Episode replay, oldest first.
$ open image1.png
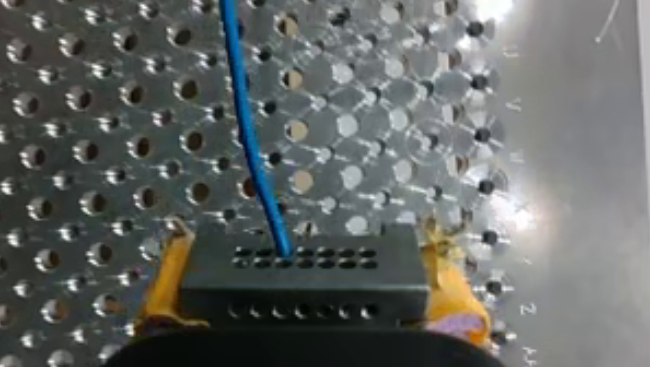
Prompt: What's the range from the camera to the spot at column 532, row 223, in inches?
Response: Approx. 10.2 inches.

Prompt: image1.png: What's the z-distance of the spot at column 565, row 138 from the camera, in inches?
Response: Approx. 10.2 inches.

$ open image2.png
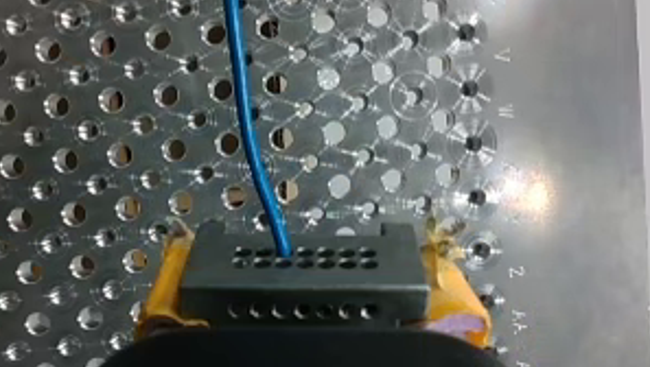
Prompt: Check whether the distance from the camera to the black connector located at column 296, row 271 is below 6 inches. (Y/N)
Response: Y.

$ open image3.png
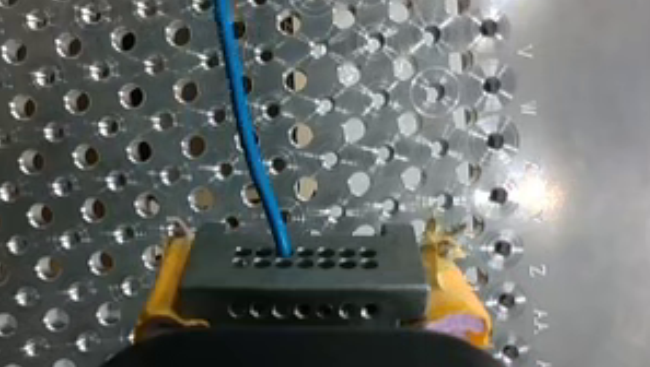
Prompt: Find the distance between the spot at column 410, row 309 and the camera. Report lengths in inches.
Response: Approx. 4.3 inches.

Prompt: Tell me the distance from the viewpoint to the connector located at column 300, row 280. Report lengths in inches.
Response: Approx. 4.3 inches.

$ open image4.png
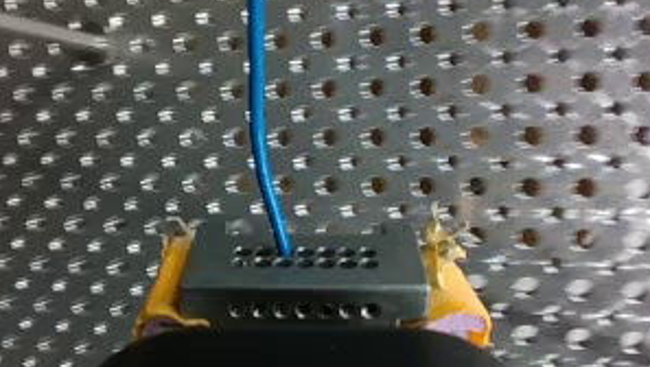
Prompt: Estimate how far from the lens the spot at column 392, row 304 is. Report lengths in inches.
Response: Approx. 4.4 inches.

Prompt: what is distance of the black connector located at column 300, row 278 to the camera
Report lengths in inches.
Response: Approx. 4.4 inches.

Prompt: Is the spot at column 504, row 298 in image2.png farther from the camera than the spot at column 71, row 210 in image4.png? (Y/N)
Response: N.

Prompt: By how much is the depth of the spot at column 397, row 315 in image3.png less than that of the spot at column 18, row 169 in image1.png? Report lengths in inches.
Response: 5.4 inches.

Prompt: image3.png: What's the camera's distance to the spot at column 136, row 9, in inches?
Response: Approx. 9.4 inches.

